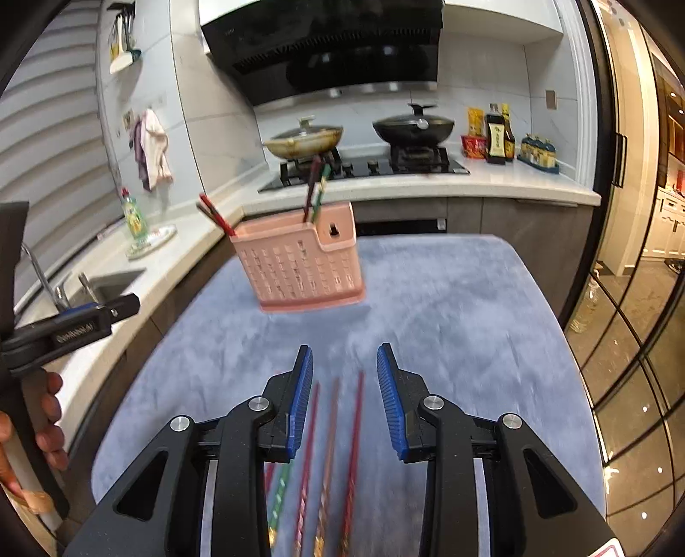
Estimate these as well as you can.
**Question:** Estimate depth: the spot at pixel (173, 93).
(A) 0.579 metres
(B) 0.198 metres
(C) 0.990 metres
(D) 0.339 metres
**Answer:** A

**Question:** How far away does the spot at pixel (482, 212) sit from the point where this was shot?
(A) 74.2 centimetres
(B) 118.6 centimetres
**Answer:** A

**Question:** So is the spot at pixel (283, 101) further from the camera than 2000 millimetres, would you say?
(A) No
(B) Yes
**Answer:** A

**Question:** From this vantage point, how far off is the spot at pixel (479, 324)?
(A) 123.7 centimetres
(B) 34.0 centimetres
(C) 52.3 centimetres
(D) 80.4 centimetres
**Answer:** B

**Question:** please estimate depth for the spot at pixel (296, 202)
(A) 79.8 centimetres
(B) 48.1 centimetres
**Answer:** A

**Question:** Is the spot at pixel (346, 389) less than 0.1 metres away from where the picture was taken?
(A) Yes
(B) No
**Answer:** B

